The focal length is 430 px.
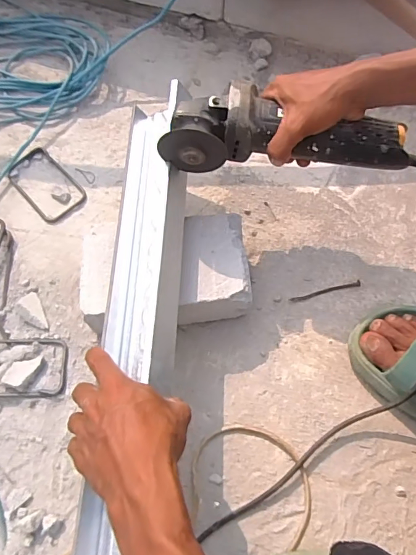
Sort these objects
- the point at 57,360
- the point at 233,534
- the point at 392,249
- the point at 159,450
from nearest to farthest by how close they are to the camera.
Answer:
the point at 159,450 → the point at 233,534 → the point at 57,360 → the point at 392,249

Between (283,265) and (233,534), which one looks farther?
(283,265)

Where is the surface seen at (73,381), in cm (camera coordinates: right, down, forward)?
(-16.4, 12.6, 52.9)

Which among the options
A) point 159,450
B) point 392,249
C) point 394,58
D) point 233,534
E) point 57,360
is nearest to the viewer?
point 159,450

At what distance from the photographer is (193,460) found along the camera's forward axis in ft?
1.615

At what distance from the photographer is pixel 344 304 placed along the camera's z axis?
1.859ft

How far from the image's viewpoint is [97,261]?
20.23 inches

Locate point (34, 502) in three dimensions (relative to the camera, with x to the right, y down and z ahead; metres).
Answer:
(-0.190, 0.246, 0.480)

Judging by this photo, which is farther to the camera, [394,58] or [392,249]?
[392,249]

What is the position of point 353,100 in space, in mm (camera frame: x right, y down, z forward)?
(148, -179, 427)

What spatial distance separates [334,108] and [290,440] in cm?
37.2

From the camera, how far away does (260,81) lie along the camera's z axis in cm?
72.9

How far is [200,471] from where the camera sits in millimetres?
489

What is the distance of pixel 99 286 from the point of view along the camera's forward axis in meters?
0.501

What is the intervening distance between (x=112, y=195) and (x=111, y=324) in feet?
0.791

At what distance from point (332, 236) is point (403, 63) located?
254 millimetres

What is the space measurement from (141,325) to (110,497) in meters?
0.188

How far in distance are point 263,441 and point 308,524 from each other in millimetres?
96

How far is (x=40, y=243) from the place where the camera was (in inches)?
23.83

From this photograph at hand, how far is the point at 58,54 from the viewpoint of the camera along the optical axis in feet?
2.361

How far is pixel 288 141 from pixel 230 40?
0.411m

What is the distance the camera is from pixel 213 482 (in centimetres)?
48.8

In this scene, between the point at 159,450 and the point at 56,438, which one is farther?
the point at 56,438
